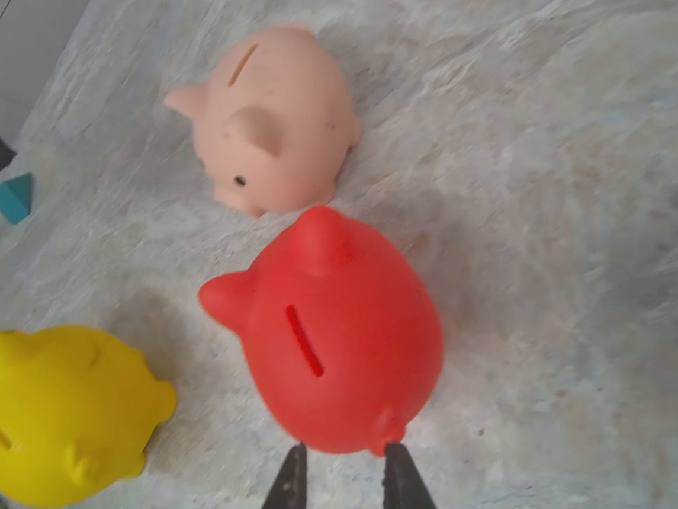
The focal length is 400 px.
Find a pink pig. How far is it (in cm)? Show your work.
Location: (278, 128)
Edges: (203, 164), (347, 88)
Size in pixels = sqrt((347 - 203)^2 + (164 - 88)^2) = 163 px
Real size: about 10.6 cm
Depth = focal length * real size / size in pixels = 400 * 10.6 / 163 = 26.0 cm
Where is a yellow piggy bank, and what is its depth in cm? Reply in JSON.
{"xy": [61, 415], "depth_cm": 24.4}
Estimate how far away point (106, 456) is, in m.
0.257
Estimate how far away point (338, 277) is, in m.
0.184
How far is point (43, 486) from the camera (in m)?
0.239
